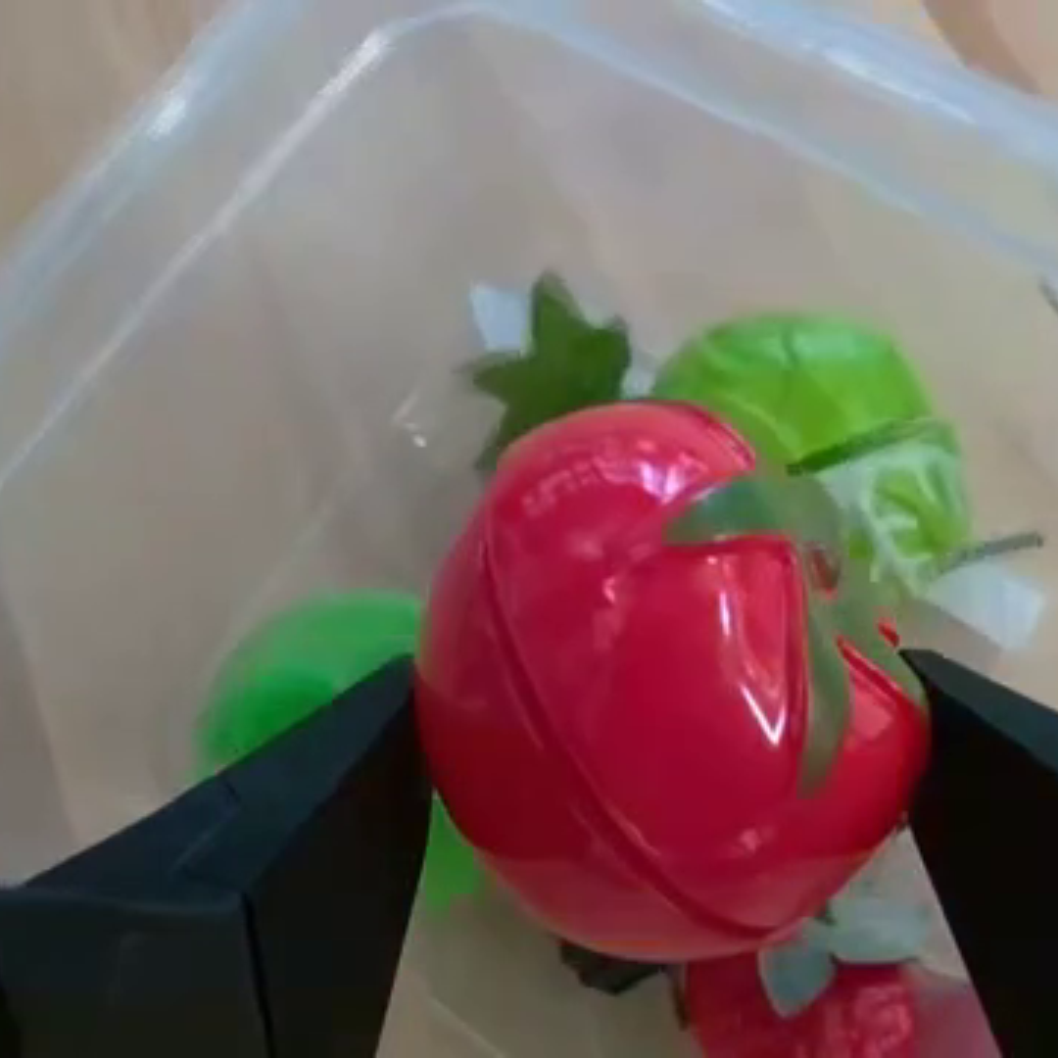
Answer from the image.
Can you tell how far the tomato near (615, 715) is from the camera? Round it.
That's 8 cm.
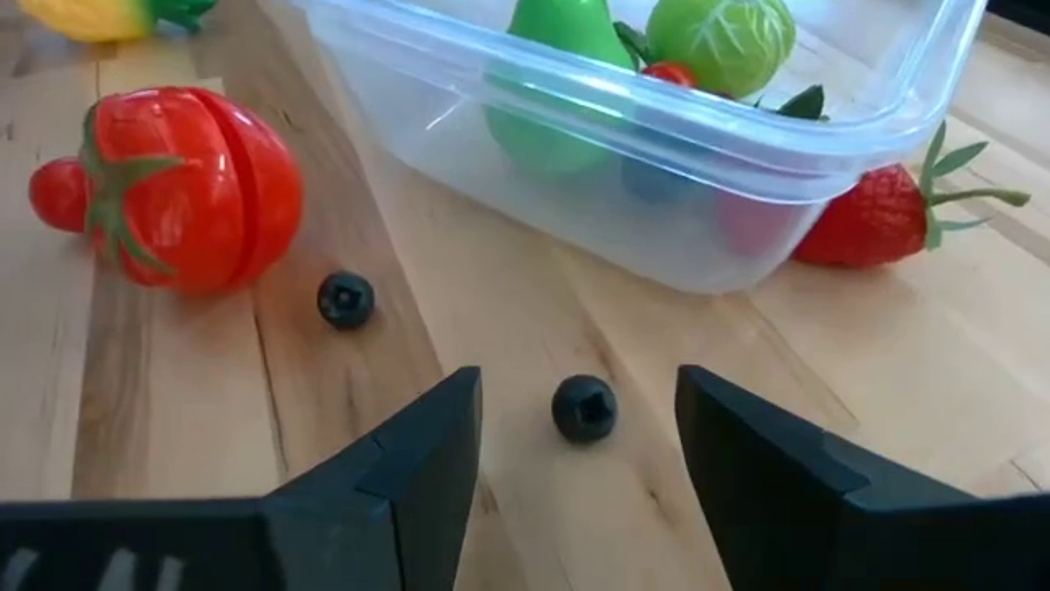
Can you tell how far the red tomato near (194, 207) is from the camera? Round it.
That's 13 cm.
